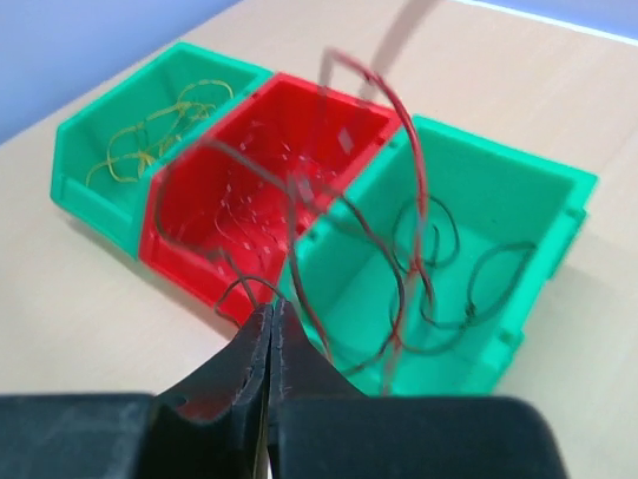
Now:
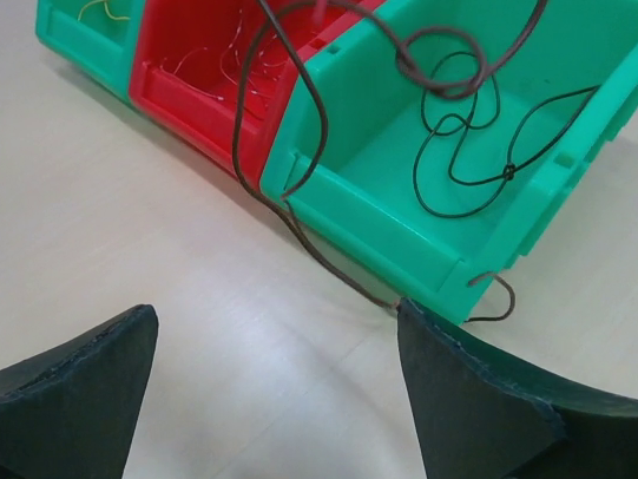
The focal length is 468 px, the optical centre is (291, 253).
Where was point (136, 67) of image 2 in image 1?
[144, 237]
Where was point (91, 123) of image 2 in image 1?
[103, 275]
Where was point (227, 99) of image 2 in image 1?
[223, 249]
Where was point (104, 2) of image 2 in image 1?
[109, 165]
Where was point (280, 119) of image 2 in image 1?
[273, 291]
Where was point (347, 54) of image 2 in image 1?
[323, 241]
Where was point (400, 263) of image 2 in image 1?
hidden
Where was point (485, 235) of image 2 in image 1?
[455, 369]
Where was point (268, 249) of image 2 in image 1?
hidden
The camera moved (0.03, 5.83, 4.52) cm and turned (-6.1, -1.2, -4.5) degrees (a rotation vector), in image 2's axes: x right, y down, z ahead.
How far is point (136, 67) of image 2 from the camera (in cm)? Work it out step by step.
Same point in image 1: (144, 237)
Lens distortion: small
Without the rotation = (144, 237) rotated by (6.1, 1.2, 4.5) degrees = (157, 176)
Shift in y = 176 - 67 = 109 px
Pixels from centre = 176 - 253 = -77 px
Depth = (focal length × move down - pixels from centre × move ahead) / shift = (468 × 5.83 - (-77) × 4.52) / 109 = (2728.44 - (-348.04)) / 109 = 3076.48 / 109 = 28.2 cm
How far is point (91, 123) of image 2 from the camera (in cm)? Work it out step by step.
Same point in image 1: (103, 275)
Lens distortion: small
Without the rotation = (103, 275) rotated by (6.1, 1.2, 4.5) degrees = (115, 211)
Shift in y = 211 - 123 = 88 px
Pixels from centre = 211 - 253 = -42 px
Depth = (focal length × move down - pixels from centre × move ahead) / shift = (468 × 5.83 - (-42) × 4.52) / 88 = (2728.44 - (-189.84)) / 88 = 2918.28 / 88 = 33.2 cm
